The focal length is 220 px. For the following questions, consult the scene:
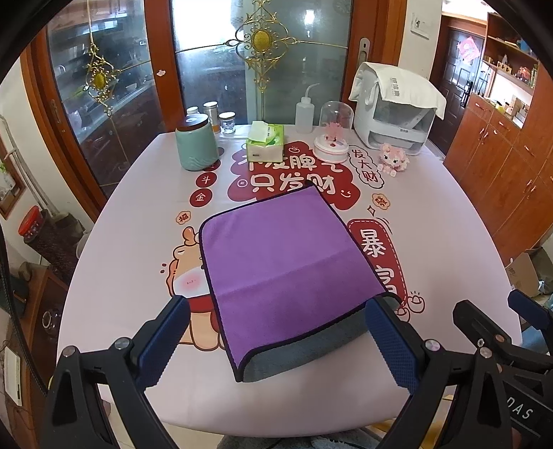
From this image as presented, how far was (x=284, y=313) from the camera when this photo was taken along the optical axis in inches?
13.02

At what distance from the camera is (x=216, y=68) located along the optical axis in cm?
62.0

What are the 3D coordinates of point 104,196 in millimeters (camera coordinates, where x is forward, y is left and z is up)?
(1056, 1070, 192)

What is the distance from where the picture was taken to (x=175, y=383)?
0.809ft

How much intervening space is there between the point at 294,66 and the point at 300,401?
91.7 cm

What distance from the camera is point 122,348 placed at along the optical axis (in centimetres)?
5.8

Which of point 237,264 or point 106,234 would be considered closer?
point 237,264

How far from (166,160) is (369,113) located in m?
0.663

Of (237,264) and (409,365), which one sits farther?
(237,264)

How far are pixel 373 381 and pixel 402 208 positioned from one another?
41.8cm

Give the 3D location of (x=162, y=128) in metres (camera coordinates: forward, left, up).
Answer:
(0.778, 0.480, 0.417)

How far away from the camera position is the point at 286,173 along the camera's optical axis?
56.8 cm

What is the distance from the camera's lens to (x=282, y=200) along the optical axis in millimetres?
493

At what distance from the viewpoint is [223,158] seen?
2.017ft

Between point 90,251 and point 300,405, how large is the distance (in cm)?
55.8

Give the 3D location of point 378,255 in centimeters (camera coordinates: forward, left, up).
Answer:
(40.9, -20.9, -6.1)

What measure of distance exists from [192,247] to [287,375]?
296 mm

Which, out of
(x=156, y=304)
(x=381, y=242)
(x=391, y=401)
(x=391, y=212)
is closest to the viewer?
(x=391, y=401)

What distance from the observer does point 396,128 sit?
58.9 cm

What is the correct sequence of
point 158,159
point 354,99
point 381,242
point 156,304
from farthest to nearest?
1. point 354,99
2. point 158,159
3. point 381,242
4. point 156,304

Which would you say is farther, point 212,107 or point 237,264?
point 212,107

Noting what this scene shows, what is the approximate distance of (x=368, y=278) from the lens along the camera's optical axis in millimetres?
371

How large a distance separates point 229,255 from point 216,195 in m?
0.179
